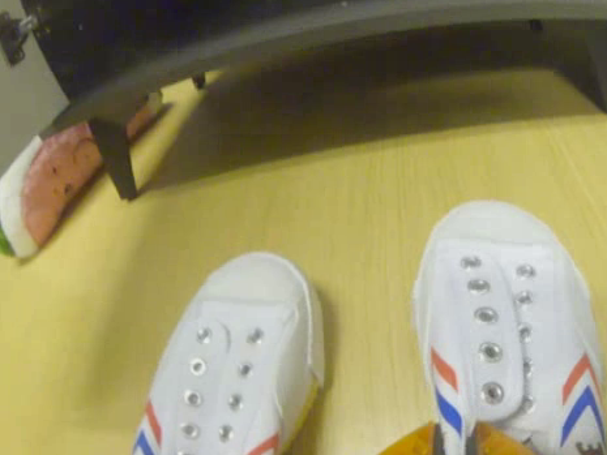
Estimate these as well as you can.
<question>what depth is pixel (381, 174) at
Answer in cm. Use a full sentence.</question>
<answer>Along the camera's viewing axis, pixel (381, 174) is 29.3 centimeters out.</answer>
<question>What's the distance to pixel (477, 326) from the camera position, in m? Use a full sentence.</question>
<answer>Pixel (477, 326) sits 0.144 meters from the camera.</answer>
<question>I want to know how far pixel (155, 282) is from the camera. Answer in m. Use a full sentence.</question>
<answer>Looking through the camera, pixel (155, 282) is about 0.295 meters away.</answer>
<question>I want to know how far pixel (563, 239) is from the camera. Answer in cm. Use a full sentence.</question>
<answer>In this image, the depth of pixel (563, 239) is roughly 20.5 centimeters.</answer>
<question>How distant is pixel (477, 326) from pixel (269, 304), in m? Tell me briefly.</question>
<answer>Straight-line distance, pixel (269, 304) to pixel (477, 326): 0.097 meters.</answer>
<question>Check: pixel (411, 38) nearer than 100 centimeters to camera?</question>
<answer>yes</answer>
